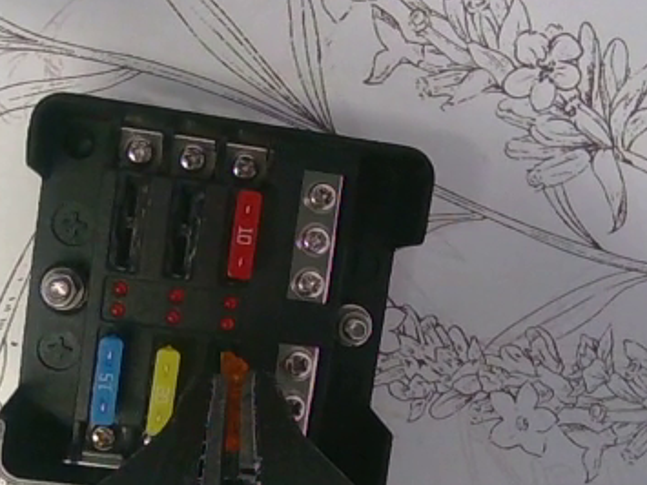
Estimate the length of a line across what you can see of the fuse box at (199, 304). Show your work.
Physical span ≈ 8.6 cm
Edges: (27, 286), (381, 323)
Span in the image = sqrt((381 - 27)^2 + (323 - 286)^2) = 356 px
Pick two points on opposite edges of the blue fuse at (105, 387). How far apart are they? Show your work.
Physical span ≈ 2.0 cm
Edges: (101, 424), (111, 336)
Span in the image = sqrt((111 - 101)^2 + (424 - 336)^2) = 89 px
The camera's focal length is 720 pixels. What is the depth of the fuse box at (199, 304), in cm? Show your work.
Distance = focal length * physical span / span in the image = 720 * 8.6 / 356 = 17.4 cm
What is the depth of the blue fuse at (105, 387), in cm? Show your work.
Distance = focal length * physical span / span in the image = 720 * 2.0 / 89 = 16.2 cm
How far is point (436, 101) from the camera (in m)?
0.19
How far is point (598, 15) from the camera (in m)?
0.19
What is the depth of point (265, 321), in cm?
16.5
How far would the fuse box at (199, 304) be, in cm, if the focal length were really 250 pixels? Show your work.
Distance = focal length * physical span / span in the image = 250 * 8.6 / 356 = 6.0 cm
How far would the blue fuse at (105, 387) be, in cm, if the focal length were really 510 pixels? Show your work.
Distance = focal length * physical span / span in the image = 510 * 2.0 / 89 = 11.5 cm
